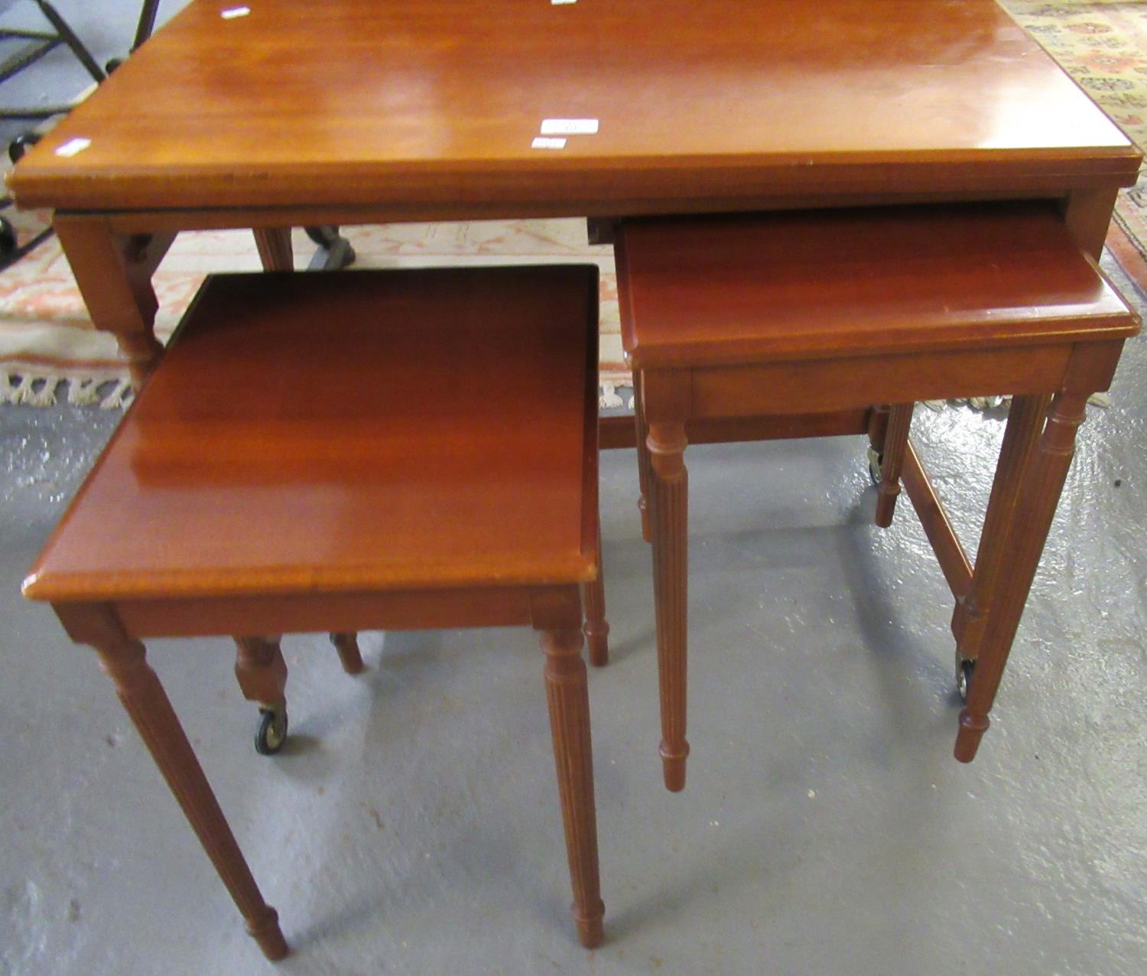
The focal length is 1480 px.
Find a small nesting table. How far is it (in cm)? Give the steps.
Location: (351, 501)
Endpoints: (76, 639), (592, 375)
Apparent size = √((592 - 76)² + (639 - 375)²) = 580 px
True size ≈ 41.0 cm
Distance from the camera = focal length × true size / apparent size = 1480 × 41.0 / 580 = 104.6 cm
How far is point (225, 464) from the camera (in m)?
1.046
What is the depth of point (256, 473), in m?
1.039
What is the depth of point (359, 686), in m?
1.426
